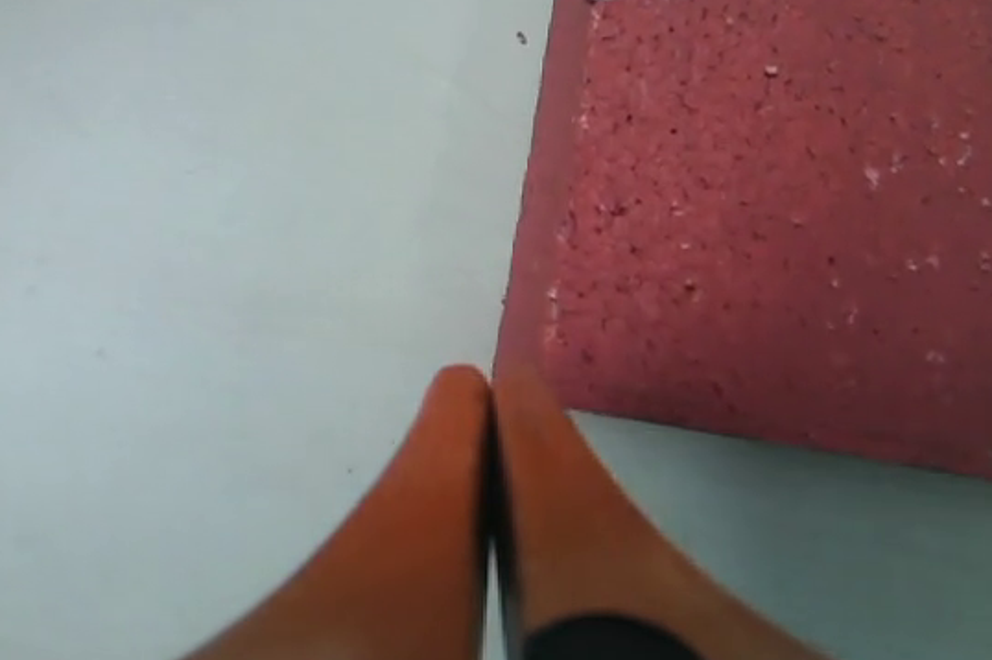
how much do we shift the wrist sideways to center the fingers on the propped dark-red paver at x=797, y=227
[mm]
right: 63 millimeters
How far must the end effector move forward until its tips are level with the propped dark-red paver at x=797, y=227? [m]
0.071 meters
